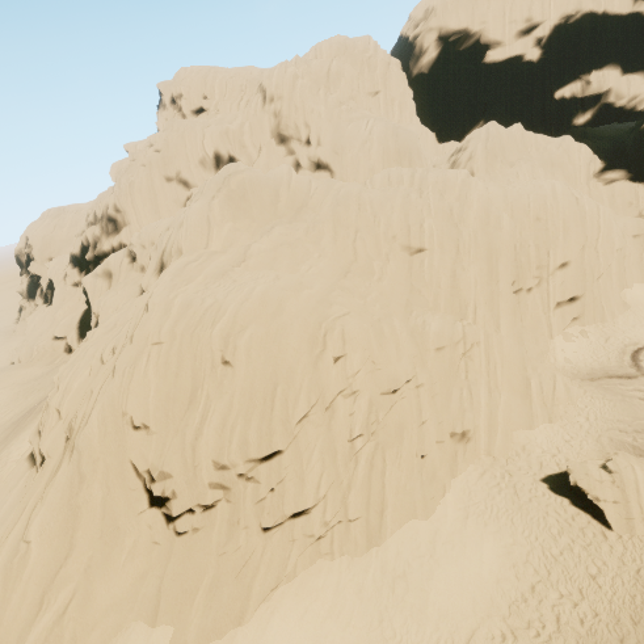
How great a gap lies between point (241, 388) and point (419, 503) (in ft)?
31.0

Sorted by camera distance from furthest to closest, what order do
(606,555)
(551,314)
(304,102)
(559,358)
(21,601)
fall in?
(304,102)
(551,314)
(559,358)
(606,555)
(21,601)

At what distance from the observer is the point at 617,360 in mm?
27954

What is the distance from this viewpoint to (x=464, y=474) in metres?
20.7

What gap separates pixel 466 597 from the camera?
50.1ft

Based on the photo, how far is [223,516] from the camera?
14561 millimetres

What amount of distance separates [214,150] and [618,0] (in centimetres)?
3871

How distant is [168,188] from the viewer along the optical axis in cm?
3925

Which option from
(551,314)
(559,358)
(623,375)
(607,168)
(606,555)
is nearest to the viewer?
(606,555)

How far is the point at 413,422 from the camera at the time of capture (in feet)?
65.5

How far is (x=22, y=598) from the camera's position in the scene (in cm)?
1305

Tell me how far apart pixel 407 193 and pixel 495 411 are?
15.3m

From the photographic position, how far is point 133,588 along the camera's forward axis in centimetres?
1379

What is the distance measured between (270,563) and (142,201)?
34.5 meters

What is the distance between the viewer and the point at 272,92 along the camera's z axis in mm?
41019

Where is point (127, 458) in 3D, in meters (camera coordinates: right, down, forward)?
(-7.21, 5.06, 14.90)

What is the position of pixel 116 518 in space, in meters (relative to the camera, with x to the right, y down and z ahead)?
(-7.48, 7.14, 14.47)

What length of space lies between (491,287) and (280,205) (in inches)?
538

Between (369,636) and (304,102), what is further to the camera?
(304,102)

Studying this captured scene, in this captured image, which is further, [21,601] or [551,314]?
[551,314]

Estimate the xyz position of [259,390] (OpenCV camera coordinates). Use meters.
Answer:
(-2.25, 2.42, 14.62)

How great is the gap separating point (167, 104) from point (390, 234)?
3837 centimetres

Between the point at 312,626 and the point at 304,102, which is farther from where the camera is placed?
the point at 304,102
